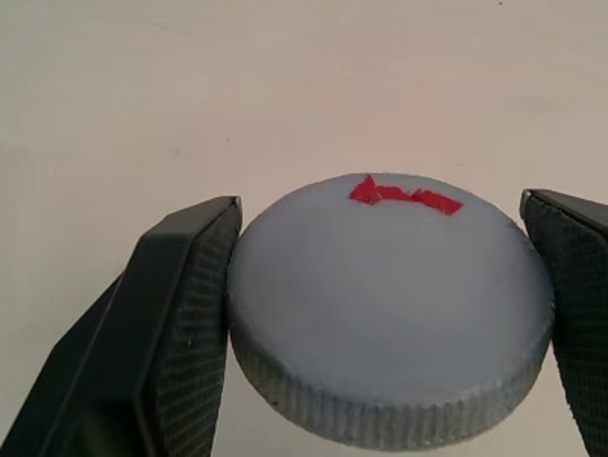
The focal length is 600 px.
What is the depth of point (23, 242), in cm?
21.7
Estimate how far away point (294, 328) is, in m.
0.076
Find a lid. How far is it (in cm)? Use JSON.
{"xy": [388, 308], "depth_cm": 7.7}
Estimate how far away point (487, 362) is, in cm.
7.2
